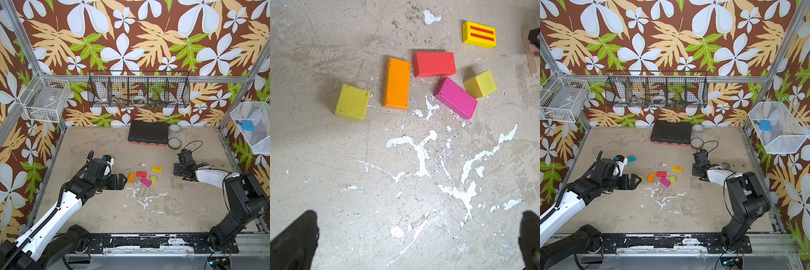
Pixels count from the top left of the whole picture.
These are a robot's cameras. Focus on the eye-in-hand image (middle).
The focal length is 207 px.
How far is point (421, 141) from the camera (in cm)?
27.4
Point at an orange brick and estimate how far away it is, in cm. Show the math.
Pixel: (396, 83)
Edges: (394, 108), (399, 59)
Size in pixels = √((399 - 394)² + (108 - 59)²) = 49 px
True size ≈ 5.8 cm
Distance = focal length · true size / size in pixels = 207 · 5.8 / 49 = 24.5 cm
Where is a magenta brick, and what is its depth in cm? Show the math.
Pixel: (455, 97)
Edges: (438, 84), (474, 112)
Size in pixels = √((474 - 438)² + (112 - 84)²) = 46 px
True size ≈ 6.4 cm
Distance = focal length · true size / size in pixels = 207 · 6.4 / 46 = 28.8 cm
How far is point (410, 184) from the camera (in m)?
0.260
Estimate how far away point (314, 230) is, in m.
0.094
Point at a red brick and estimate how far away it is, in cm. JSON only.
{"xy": [433, 64], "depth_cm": 28.0}
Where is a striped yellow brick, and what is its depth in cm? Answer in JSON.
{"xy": [479, 35], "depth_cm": 32.4}
